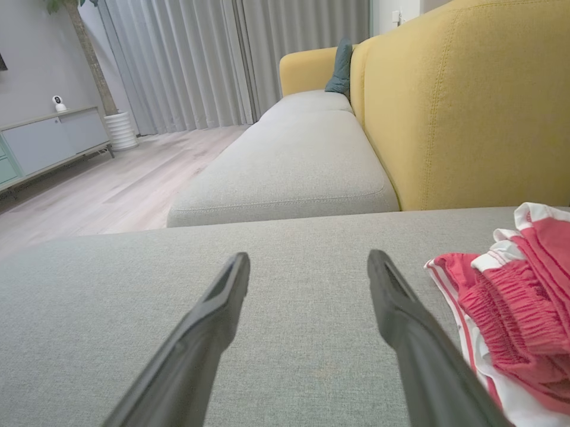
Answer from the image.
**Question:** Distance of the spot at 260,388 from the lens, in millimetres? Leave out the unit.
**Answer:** 220

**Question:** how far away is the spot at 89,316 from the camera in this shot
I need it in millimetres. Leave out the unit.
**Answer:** 332

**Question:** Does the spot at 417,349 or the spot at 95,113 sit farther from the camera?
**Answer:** spot at 95,113

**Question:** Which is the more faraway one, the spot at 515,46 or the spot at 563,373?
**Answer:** spot at 515,46

